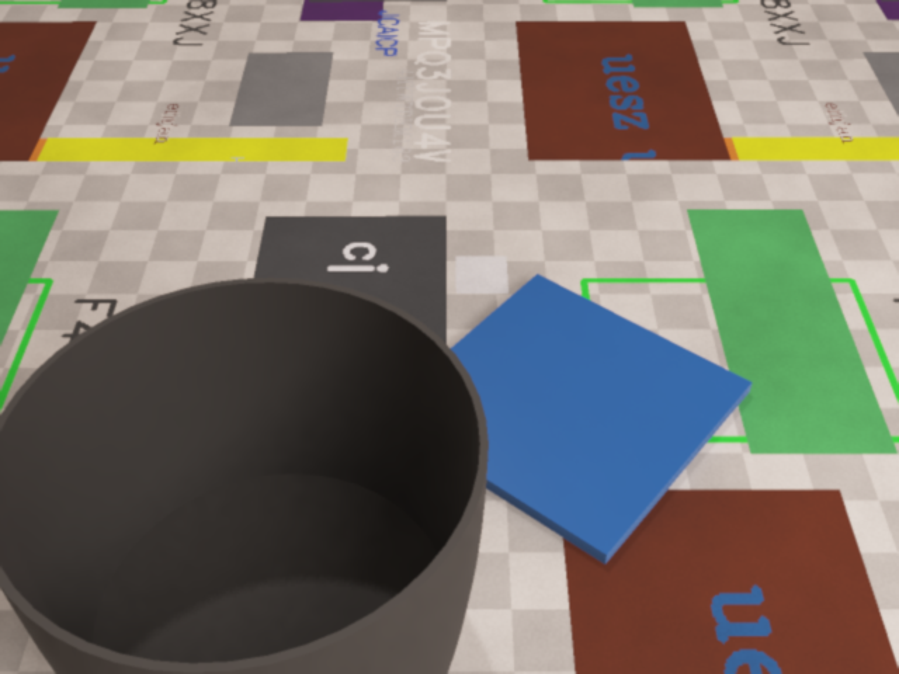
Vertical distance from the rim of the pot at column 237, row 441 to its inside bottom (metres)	0.068
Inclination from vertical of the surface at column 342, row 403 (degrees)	6
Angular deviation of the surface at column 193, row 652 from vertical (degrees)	90
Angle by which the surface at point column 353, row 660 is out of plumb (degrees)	1
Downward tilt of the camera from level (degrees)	44
